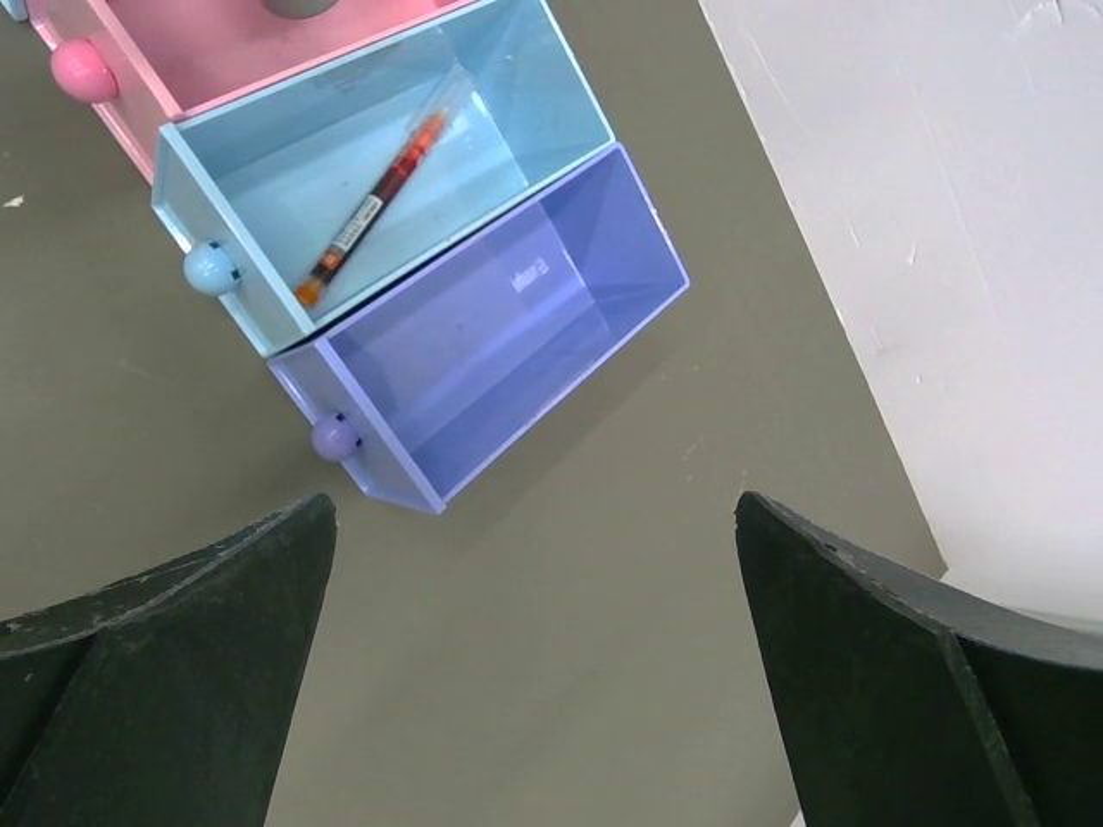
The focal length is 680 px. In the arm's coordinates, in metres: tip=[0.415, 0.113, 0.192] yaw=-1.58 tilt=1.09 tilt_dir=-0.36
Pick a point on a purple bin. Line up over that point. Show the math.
Purple bin: pixel (435, 378)
Going straight down, the gripper lands at: (316, 501)
Offset right in the image ≈ 0.050 m
Offset up in the image ≈ 0.058 m
Image right, in the arm's axes = (cos(yaw), sin(yaw)) = (cos(-1.58), sin(-1.58)) = (-0.009, -1.000)
Image up, in the arm's axes = (-sin(yaw), cos(yaw)) = (1.000, -0.009)
Move = offset right × image right + offset up × image up = 0.050 × (-0.009, -1.000) + 0.058 × (1.000, -0.009) = (0.058, -0.051) m
New position = tip + move = (0.415, 0.113) + (0.058, -0.051) = (0.473, 0.062) m
Length of the move = √(0.058² + (-0.051)²) = 0.077 m
Lined up already (within 0.02 m)? 0.077 ≥ 0.02, so no
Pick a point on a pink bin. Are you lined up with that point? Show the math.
Pink bin: pixel (100, 61)
Going straight down, the gripper lands at: (316, 501)
Offset right in the image ≈ -0.090 m
Offset up in the image ≈ 0.144 m
Image right, in the arm's axes = (cos(yaw), sin(yaw)) = (cos(-1.58), sin(-1.58)) = (-0.009, -1.000)
Image up, in the arm's axes = (-sin(yaw), cos(yaw)) = (1.000, -0.009)
Move = offset right × image right + offset up × image up = -0.090 × (-0.009, -1.000) + 0.144 × (1.000, -0.009) = (0.145, 0.089) m
New position = tip + move = (0.415, 0.113) + (0.145, 0.089) = (0.560, 0.202) m
Length of the move = √(0.145² + 0.089²) = 0.170 m
Lined up (within 0.02 m)? 0.170 ≥ 0.02, so no
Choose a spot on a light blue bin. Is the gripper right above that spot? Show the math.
Light blue bin: pixel (259, 180)
Going straight down, the gripper lands at: (316, 501)
Offset right in the image ≈ -0.033 m
Offset up in the image ≈ 0.135 m
Image right, in the arm's axes = (cos(yaw), sin(yaw)) = (cos(-1.58), sin(-1.58)) = (-0.009, -1.000)
Image up, in the arm's axes = (-sin(yaw), cos(yaw)) = (1.000, -0.009)
Move = offset right × image right + offset up × image up = -0.033 × (-0.009, -1.000) + 0.135 × (1.000, -0.009) = (0.135, 0.032) m
New position = tip + move = (0.415, 0.113) + (0.135, 0.032) = (0.550, 0.145) m
Length of the move = √(0.135² + 0.032²) = 0.139 m
Lined up (within 0.02 m)? 0.139 ≥ 0.02, so no
